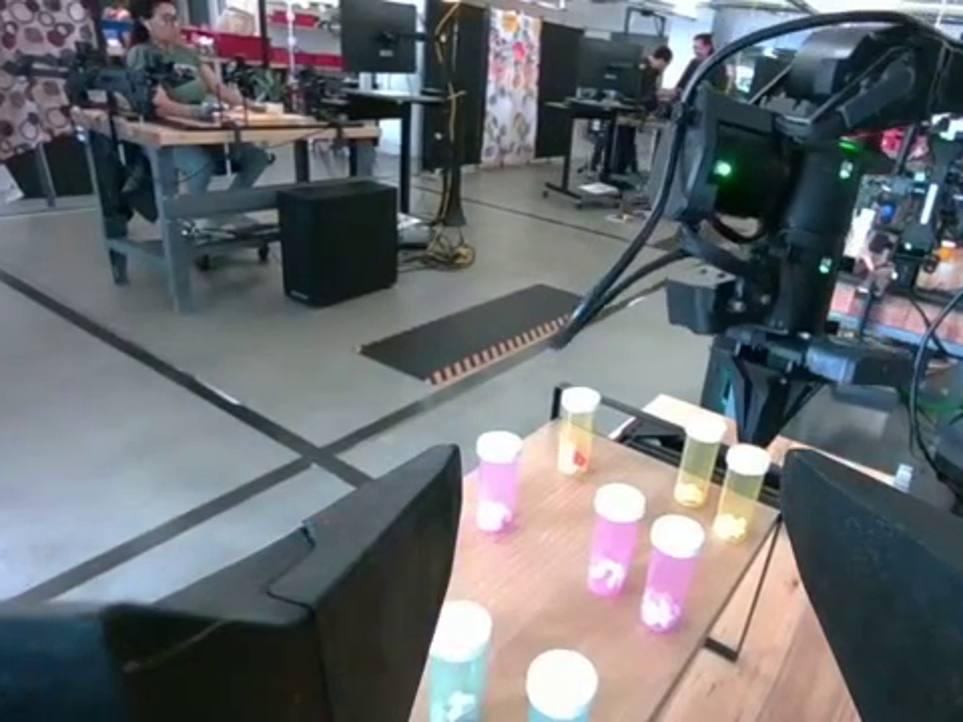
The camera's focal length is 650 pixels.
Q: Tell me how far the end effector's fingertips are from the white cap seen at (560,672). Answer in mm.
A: 175
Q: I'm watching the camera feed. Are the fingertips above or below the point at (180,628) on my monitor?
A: above
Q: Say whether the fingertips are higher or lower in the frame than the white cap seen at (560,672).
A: higher
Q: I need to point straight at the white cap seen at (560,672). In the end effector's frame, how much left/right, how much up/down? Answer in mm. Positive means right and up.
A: [-16, -143]
